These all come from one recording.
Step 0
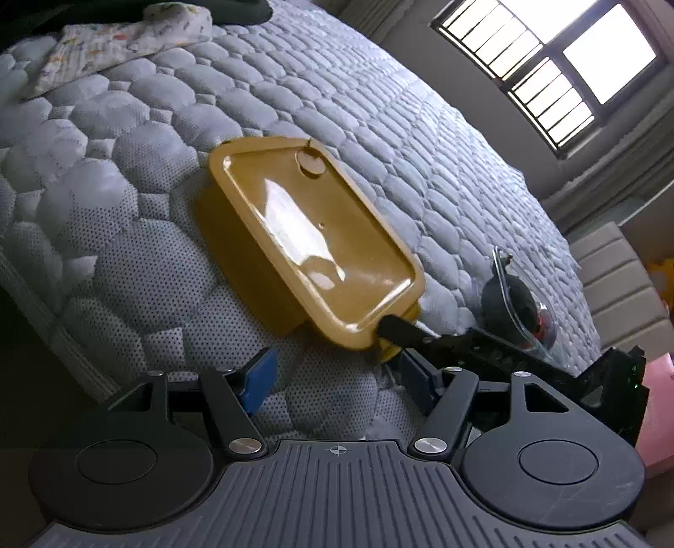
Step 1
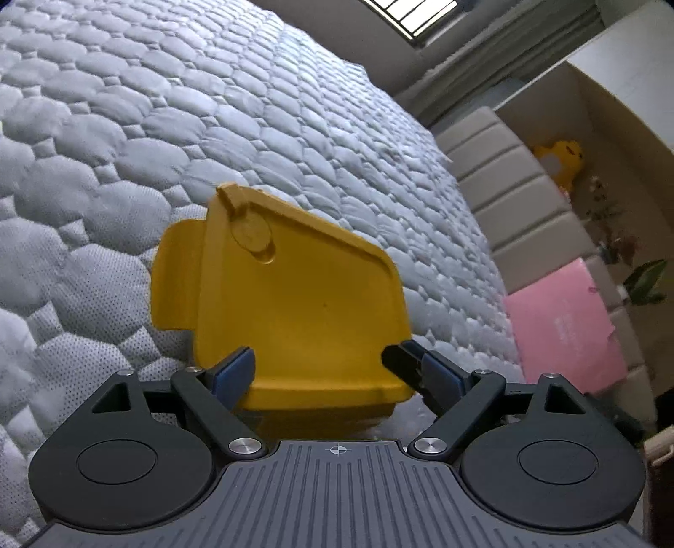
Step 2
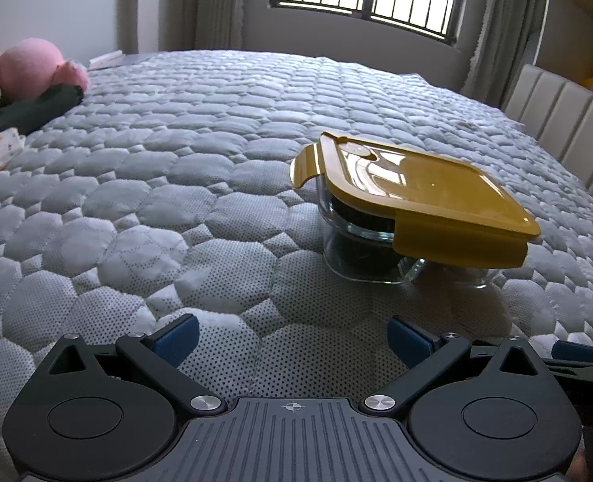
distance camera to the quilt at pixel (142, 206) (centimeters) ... 25.3
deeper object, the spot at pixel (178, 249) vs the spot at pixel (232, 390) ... spot at pixel (178, 249)
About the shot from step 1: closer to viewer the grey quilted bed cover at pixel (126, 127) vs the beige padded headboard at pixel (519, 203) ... grey quilted bed cover
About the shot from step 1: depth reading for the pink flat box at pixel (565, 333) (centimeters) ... 59.4
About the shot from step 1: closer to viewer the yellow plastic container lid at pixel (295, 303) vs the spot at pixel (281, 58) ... yellow plastic container lid at pixel (295, 303)
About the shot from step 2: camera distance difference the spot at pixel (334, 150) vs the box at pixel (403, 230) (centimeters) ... 6.7
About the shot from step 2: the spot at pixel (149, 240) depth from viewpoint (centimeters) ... 22.2
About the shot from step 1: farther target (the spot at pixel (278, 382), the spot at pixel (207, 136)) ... spot at pixel (207, 136)
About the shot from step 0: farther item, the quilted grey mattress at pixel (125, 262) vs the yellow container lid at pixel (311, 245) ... yellow container lid
